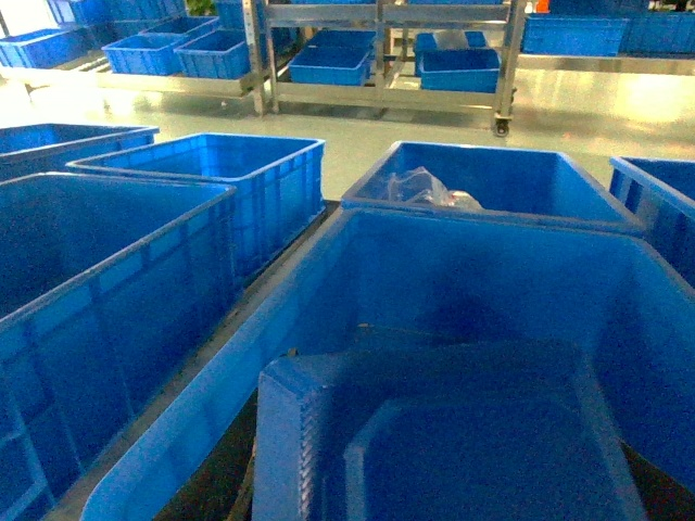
How far into the scene is point 332,283, counting from the camera? 17.2in
Report the depth value at point 33,129. 43.6in
How far away does point 135,139 sit from the point where this was shot? 39.6in
